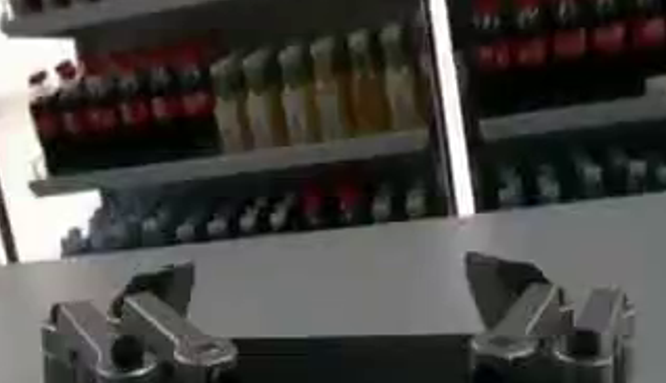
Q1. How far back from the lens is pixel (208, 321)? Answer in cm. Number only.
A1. 51

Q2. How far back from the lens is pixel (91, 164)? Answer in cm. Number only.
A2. 154

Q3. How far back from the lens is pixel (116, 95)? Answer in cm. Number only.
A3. 148

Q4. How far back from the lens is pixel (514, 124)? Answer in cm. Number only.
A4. 131

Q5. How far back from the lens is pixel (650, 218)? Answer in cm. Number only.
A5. 56

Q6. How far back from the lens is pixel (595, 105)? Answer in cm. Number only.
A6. 128

